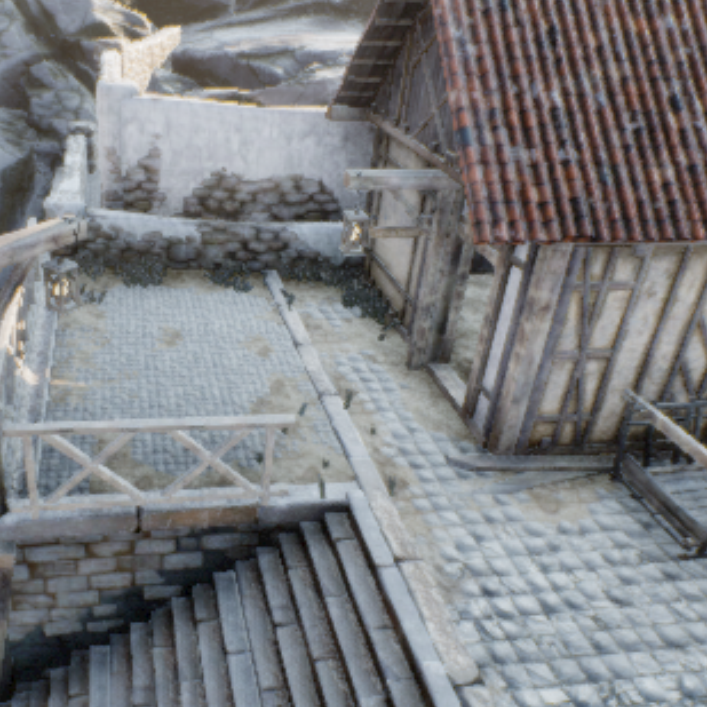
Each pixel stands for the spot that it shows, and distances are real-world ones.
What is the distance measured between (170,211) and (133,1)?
15.2 meters

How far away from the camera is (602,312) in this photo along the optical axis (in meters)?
8.95

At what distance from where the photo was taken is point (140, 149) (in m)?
12.9

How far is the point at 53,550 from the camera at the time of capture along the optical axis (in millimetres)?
7809

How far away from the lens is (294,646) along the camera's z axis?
7.52 metres

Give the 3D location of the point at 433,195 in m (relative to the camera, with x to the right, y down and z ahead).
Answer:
(0.98, -2.11, 10.02)

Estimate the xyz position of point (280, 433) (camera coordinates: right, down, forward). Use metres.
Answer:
(-1.00, 1.02, 9.46)

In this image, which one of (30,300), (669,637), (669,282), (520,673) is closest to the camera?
(520,673)

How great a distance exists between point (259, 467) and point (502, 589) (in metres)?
2.96

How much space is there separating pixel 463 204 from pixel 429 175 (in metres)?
0.68

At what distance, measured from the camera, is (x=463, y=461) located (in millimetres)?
9354

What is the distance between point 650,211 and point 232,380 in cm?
558

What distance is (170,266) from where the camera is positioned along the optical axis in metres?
13.6

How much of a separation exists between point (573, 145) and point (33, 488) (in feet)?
22.6

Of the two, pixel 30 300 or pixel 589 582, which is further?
pixel 30 300

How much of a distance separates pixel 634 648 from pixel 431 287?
16.9 ft

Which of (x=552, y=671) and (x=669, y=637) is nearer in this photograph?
(x=552, y=671)

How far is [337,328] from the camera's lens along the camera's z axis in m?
12.3

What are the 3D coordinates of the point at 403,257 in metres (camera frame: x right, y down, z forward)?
(0.73, -1.57, 12.17)

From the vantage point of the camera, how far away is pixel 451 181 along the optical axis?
989cm

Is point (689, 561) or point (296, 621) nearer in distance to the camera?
point (296, 621)

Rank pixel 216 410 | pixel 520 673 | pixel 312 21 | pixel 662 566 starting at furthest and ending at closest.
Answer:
pixel 312 21 > pixel 216 410 > pixel 662 566 > pixel 520 673

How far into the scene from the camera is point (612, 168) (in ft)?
28.1
